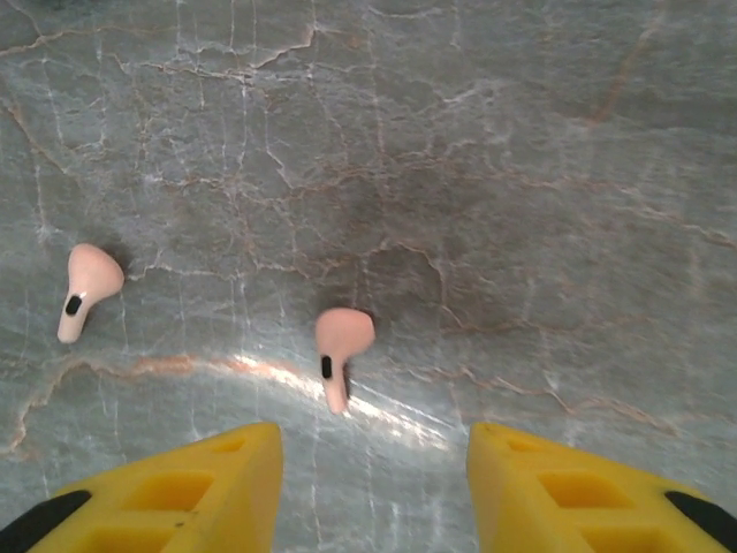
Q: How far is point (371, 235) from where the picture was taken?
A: 12.7cm
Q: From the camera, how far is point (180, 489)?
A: 7.2cm
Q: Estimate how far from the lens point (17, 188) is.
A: 13.3cm
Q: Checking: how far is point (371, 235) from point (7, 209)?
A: 11.1cm
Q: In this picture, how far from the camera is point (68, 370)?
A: 14.3cm
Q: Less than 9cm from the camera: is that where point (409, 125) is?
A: no
